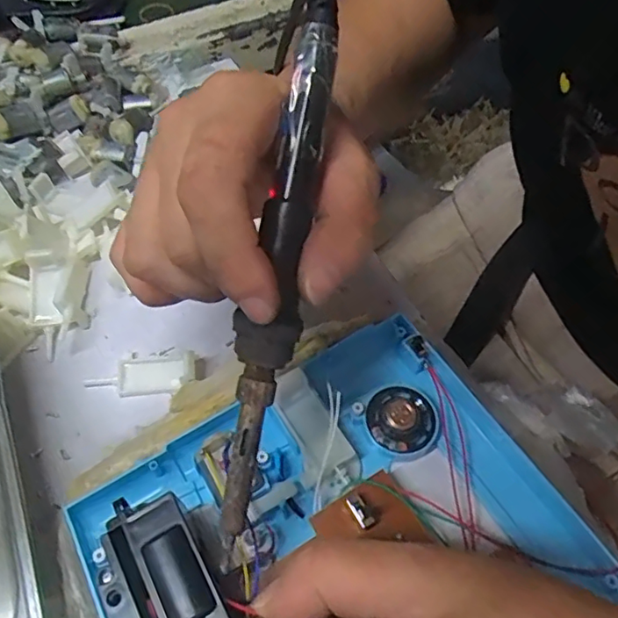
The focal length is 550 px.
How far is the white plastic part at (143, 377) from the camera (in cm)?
28.4
